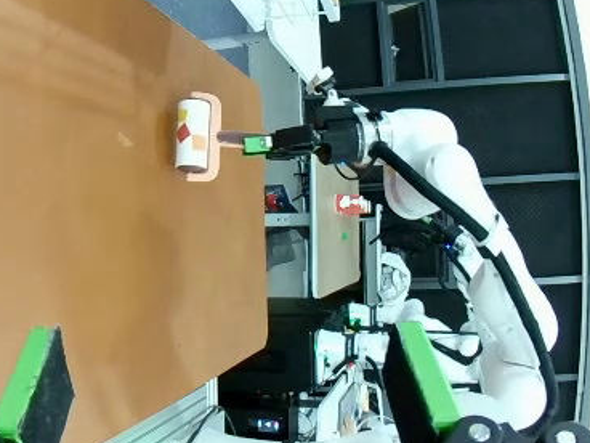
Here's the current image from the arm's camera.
nearest pick (pixel 539,36, pixel 121,363):
pixel 121,363
depth at pixel 16,347:
49.8 centimeters
camera range to pixel 209,416:
118.4 centimeters
line length pixel 210,408 to pixel 121,363:
58.7 centimeters
depth reading for pixel 58,50:
57.5 centimeters
3D dist pixel 16,347 to pixel 209,416:
75.1 centimeters
